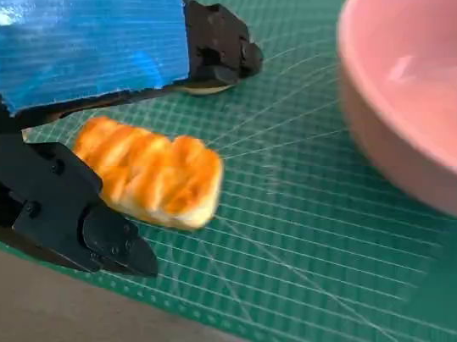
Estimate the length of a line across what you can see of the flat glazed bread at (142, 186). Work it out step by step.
Actual size ≈ 5.8 cm
Edges: (135, 217), (154, 133)
Apparent size = sqrt((154 - 135)^2 + (217 - 133)^2) = 86 px
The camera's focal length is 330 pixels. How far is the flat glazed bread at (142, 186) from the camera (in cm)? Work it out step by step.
Distance = focal length * actual size / apparent size = 330 * 5.8 / 86 = 22.3 cm
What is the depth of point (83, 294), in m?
0.214
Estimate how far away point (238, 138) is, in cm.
26.6
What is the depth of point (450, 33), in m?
0.250
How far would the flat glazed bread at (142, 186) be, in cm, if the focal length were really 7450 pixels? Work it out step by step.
Distance = focal length * actual size / apparent size = 7450 * 5.8 / 86 = 502.4 cm
